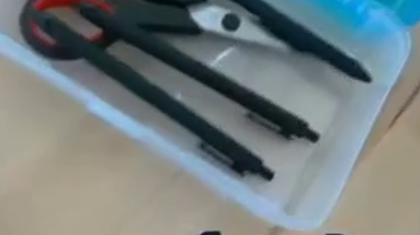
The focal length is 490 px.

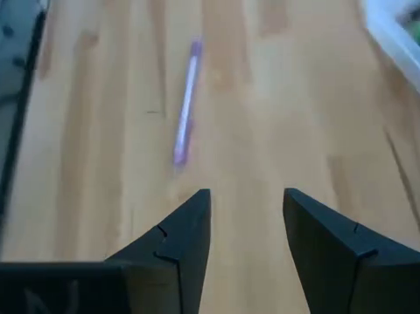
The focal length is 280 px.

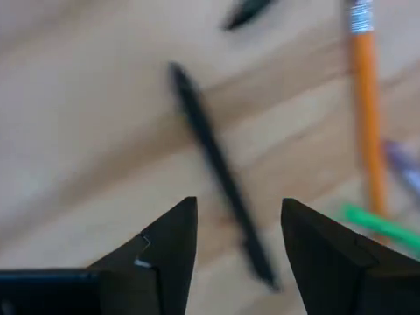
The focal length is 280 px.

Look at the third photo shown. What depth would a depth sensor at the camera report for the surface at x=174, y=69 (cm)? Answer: 13.0
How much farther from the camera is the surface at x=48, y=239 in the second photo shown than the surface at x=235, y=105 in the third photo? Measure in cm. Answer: 12.1
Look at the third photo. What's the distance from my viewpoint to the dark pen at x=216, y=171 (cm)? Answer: 14.9
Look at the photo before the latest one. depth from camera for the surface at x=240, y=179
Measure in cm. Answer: 21.6
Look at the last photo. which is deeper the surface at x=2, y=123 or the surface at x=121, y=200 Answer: surface at x=121, y=200
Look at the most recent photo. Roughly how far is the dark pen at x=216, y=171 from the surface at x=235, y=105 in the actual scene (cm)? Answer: 3.5
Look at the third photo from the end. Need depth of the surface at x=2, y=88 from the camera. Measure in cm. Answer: 25.6
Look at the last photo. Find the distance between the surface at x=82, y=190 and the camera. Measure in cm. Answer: 13.9
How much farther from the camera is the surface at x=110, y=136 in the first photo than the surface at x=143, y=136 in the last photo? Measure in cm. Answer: 12.2
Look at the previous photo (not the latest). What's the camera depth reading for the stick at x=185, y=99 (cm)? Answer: 26.3
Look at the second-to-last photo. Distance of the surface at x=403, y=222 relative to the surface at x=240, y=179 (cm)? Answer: 10.9
